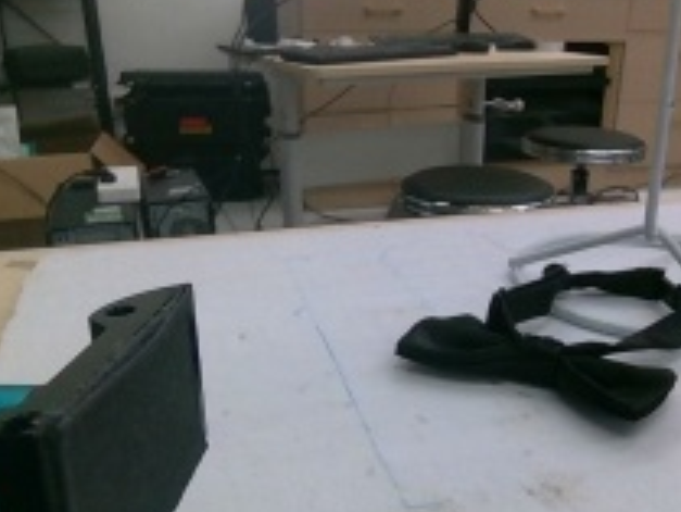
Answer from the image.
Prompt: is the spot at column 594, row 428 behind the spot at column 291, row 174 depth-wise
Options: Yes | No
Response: No

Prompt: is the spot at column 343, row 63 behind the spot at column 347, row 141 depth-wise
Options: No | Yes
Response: No

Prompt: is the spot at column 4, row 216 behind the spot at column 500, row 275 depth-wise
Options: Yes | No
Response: Yes

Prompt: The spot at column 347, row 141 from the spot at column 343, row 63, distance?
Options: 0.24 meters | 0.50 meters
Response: 0.50 meters

